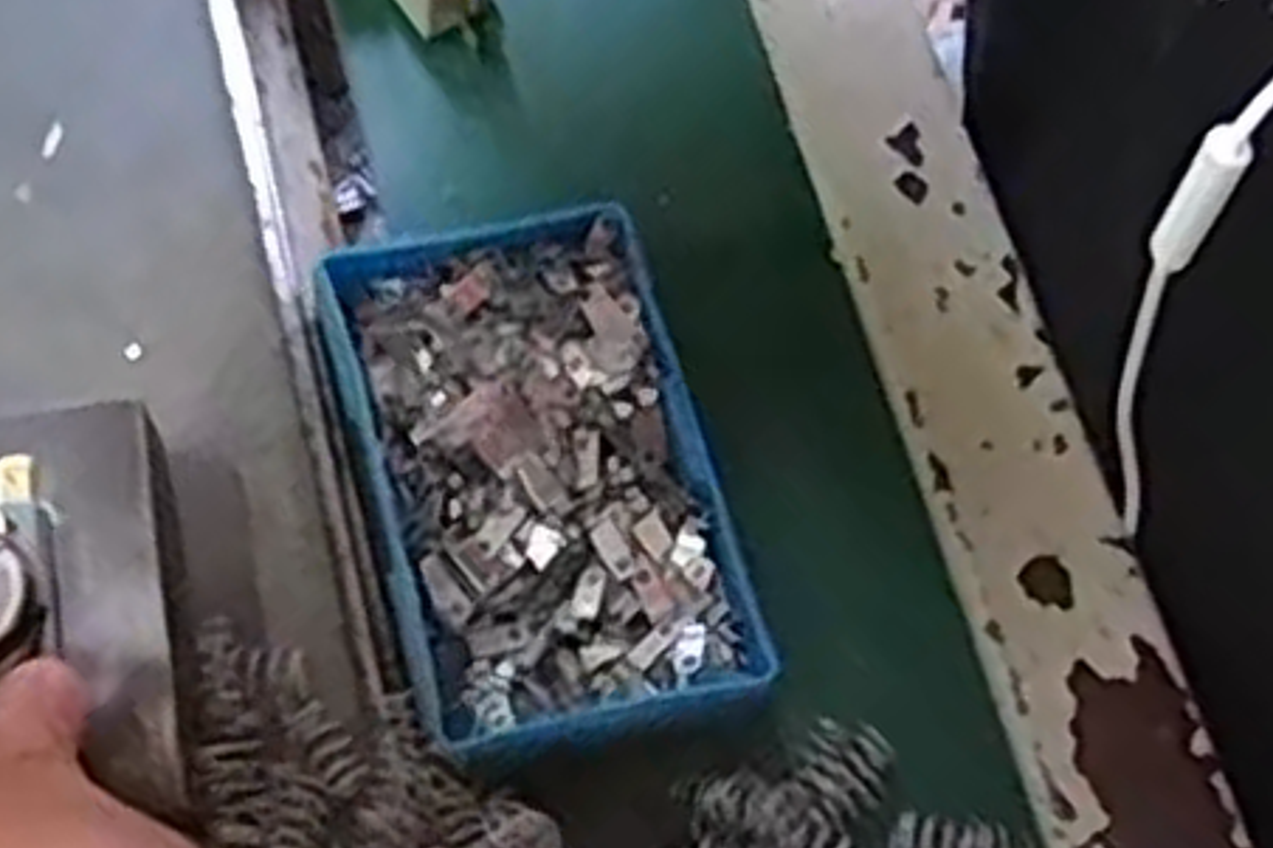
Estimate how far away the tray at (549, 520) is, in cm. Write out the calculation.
Opposite edges: (483, 228), (615, 740)
Physical span ≈ 11.2 cm
Span in the image = sqrt((615 - 483)^2 + (740 - 228)^2) = 529 px
Focal length ≈ 1760 px
Depth = focal length * physical span / span in the image = 1760 * 11.2 / 529 = 37.3 cm
